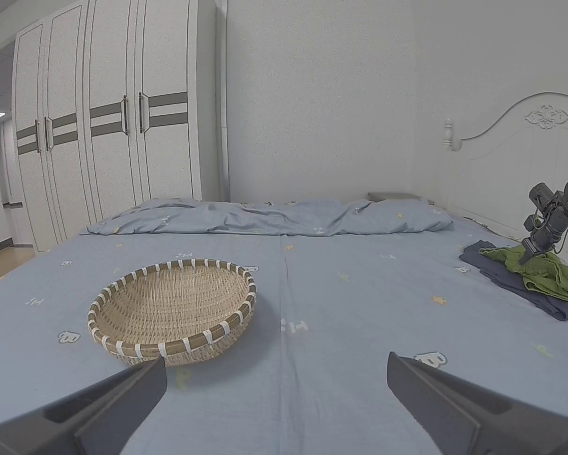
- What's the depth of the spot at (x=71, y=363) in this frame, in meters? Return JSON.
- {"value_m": 0.262}
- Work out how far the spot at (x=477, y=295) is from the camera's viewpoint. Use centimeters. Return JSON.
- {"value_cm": 46.8}
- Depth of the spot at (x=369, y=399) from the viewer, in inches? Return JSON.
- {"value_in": 10.1}
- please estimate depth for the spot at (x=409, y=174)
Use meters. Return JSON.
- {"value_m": 1.954}
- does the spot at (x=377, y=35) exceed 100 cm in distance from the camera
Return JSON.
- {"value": true}
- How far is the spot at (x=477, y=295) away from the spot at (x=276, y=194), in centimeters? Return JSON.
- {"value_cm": 162.0}
